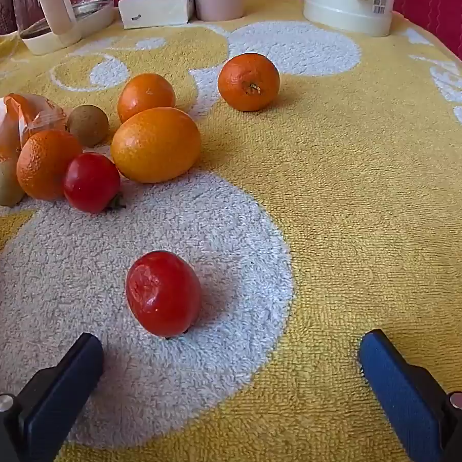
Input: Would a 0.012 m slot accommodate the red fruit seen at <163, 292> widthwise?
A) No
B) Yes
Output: A
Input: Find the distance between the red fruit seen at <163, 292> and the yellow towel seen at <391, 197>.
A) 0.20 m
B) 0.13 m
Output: B
